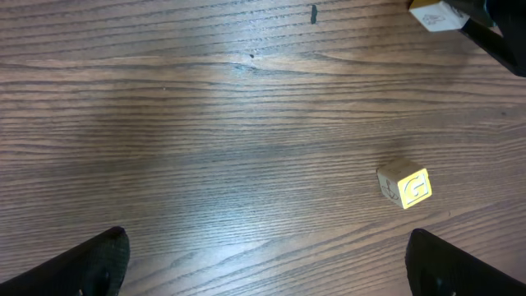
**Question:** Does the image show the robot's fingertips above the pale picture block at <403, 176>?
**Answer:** no

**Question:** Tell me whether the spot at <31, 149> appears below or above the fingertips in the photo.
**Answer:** above

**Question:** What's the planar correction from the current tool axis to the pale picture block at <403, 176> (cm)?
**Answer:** 12 cm to the right, 5 cm down

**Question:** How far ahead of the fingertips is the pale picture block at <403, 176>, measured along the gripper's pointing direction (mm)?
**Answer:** 124 mm

